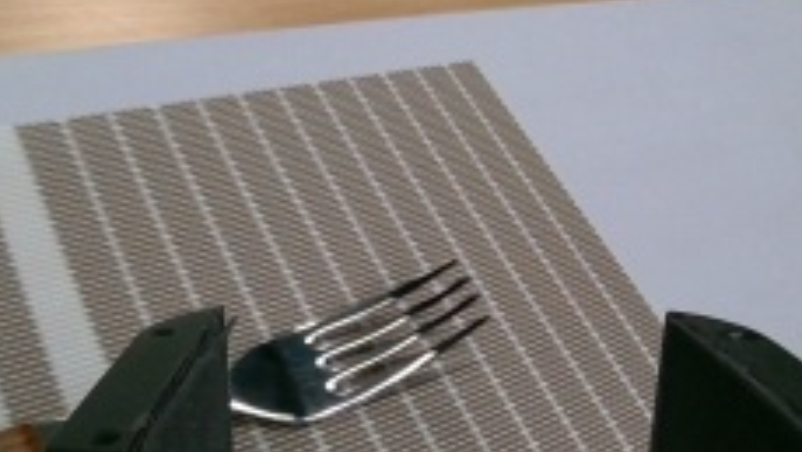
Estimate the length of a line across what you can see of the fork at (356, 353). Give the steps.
Real size ~ 2.2 cm
Edges: (339, 313), (374, 394)
Size in the image = sqrt((374 - 339)**2 + (394 - 313)**2) = 88 px
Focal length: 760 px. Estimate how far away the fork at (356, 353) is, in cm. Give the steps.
Distance from the camera = focal length * real size / size in the image = 760 * 2.2 / 88 = 19.0 cm
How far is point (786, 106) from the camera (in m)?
0.312
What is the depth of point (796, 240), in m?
0.270
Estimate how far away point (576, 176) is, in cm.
25.1
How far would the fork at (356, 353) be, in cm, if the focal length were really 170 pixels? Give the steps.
Distance from the camera = focal length * real size / size in the image = 170 * 2.2 / 88 = 4.3 cm
